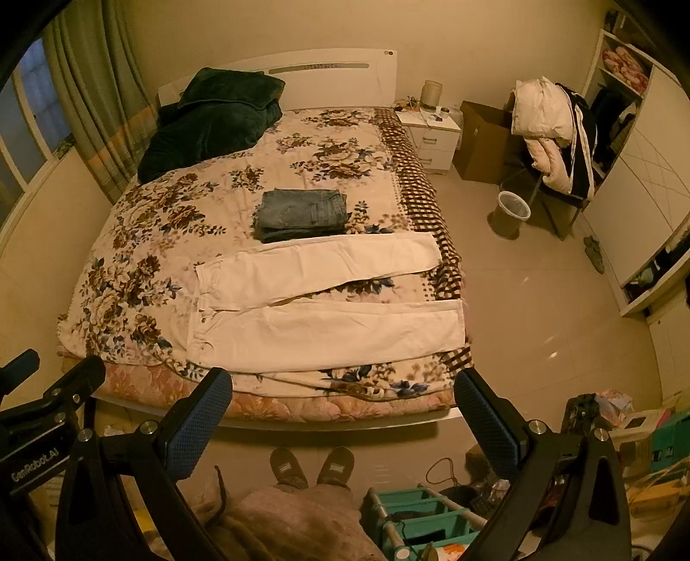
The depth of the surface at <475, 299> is 1.38 m.
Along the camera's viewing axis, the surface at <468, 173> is 1.83 m out.
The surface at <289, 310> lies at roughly 0.78 m from the camera.
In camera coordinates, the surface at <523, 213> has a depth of 1.43 m.
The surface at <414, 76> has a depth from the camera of 1.43 m.
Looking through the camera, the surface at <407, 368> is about 0.73 m away.
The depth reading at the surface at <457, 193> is 1.81 m.
